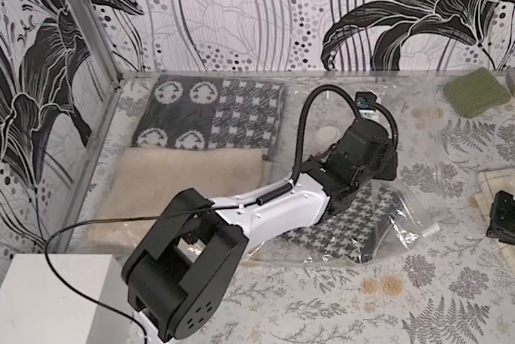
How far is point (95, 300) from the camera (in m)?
0.508
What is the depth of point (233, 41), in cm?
119.3
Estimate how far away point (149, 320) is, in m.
0.535
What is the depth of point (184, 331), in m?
0.514
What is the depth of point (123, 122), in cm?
114.7
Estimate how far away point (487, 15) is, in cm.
115.8
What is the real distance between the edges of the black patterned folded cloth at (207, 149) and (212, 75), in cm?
18.1
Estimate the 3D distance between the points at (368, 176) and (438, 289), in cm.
28.0
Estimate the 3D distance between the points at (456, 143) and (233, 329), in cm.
59.1
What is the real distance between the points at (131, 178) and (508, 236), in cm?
71.9
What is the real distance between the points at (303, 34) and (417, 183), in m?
0.438
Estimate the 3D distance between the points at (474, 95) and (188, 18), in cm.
67.2
